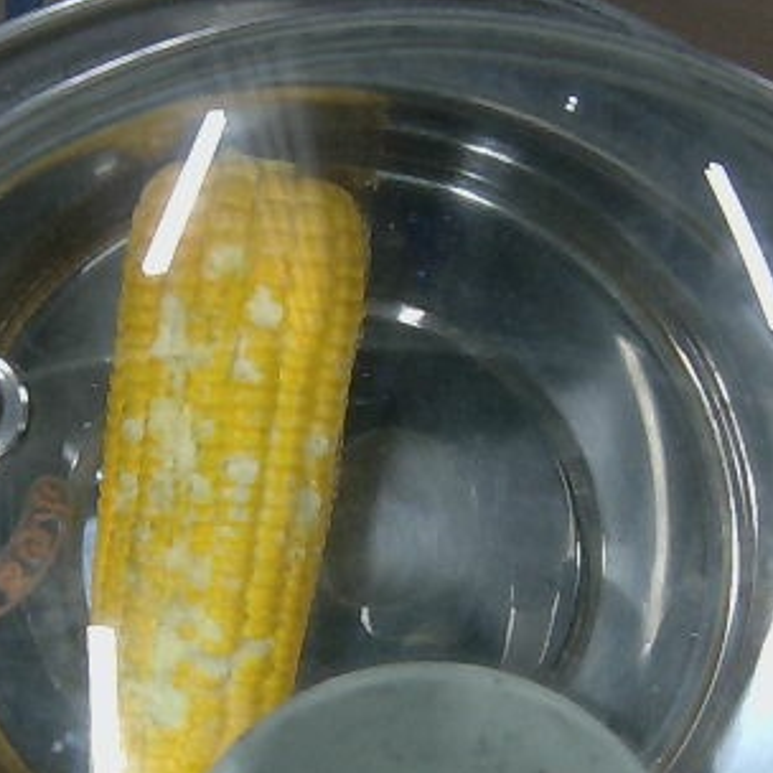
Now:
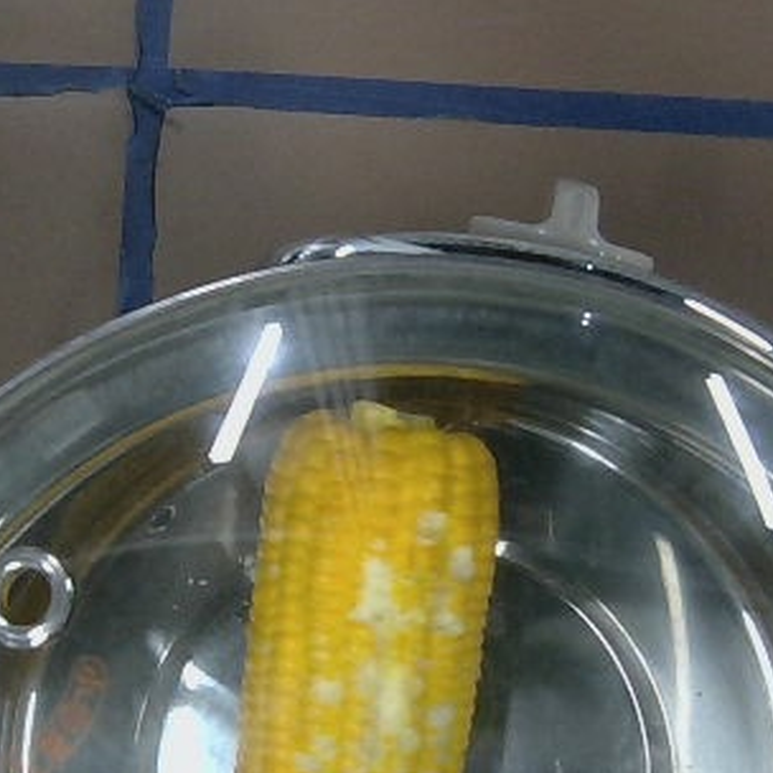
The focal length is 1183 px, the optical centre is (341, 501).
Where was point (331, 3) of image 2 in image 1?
out of view
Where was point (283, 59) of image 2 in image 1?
out of view
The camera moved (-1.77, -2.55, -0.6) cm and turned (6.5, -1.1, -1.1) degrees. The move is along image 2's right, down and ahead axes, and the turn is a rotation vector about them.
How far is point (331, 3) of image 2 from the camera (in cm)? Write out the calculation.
Match in image 1: out of view, so can't triangulate
Depth by eye ~ 32.5 cm
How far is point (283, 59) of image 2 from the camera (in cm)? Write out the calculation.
Match in image 1: out of view, so can't triangulate
Depth by eye ~ 32.7 cm
